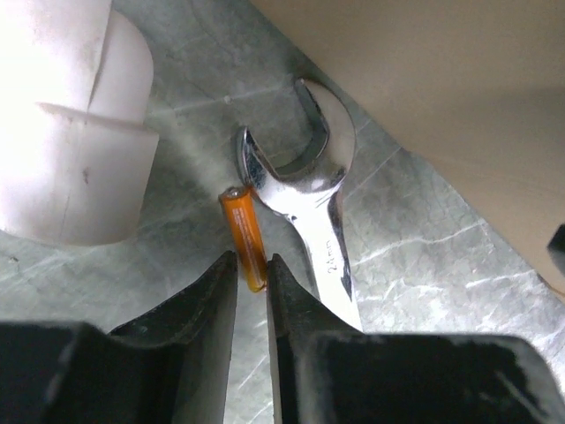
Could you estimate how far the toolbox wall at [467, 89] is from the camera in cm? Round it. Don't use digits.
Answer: eight centimetres
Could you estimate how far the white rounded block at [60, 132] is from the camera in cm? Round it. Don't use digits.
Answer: eight centimetres
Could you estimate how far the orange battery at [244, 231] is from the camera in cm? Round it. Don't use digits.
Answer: fourteen centimetres
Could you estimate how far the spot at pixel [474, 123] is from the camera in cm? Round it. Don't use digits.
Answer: ten centimetres
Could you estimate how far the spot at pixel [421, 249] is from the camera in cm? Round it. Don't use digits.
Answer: twenty-one centimetres
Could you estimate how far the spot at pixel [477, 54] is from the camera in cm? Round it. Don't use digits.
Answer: seven centimetres
